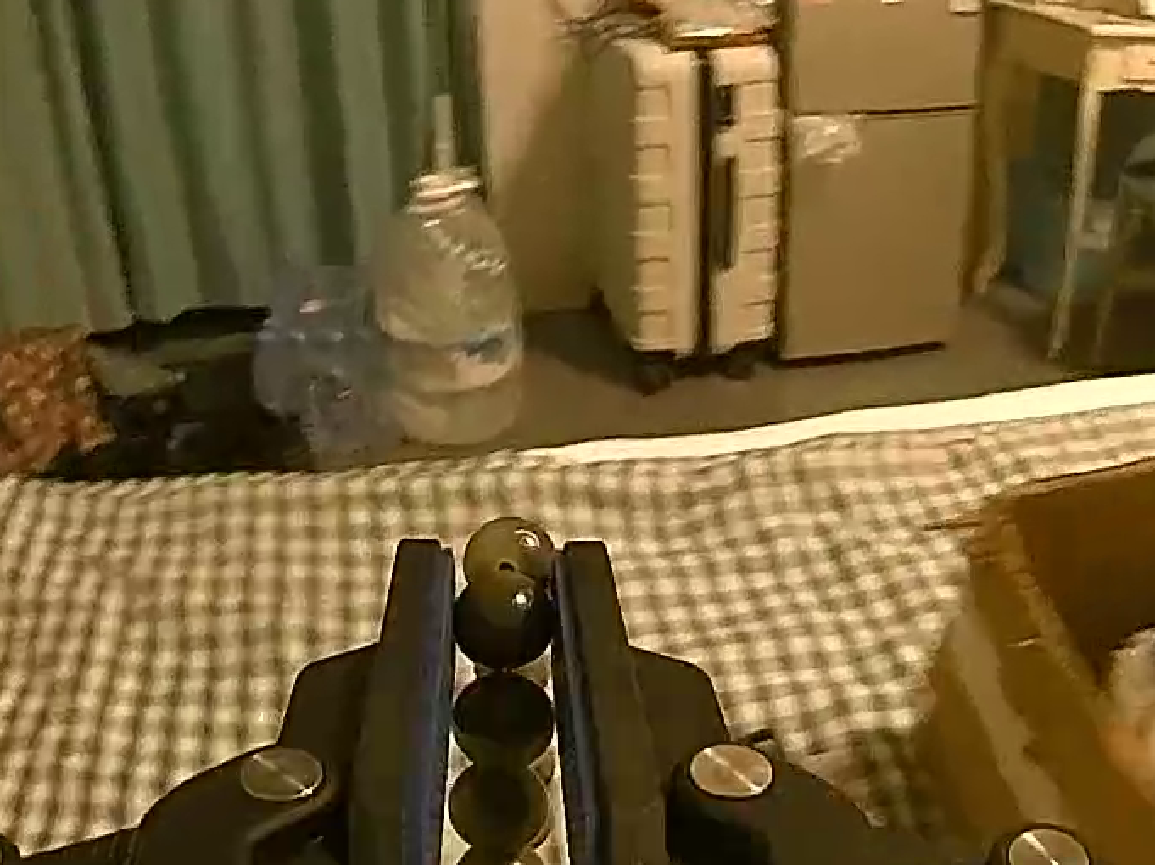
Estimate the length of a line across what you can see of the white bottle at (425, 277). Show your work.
Real size ≈ 22.4 cm
Opposite edges: (374, 288), (507, 262)
Apparent size = √((507 - 374)² + (288 - 262)²) = 136 px
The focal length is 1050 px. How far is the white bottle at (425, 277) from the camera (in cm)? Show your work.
Distance from the camera = focal length · real size / apparent size = 1050 · 22.4 / 136 = 172.9 cm
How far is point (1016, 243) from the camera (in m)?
2.118
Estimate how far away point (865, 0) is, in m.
1.701
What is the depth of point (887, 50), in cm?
173.2
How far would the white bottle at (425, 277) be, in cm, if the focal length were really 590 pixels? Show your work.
Distance from the camera = focal length · real size / apparent size = 590 · 22.4 / 136 = 97.2 cm
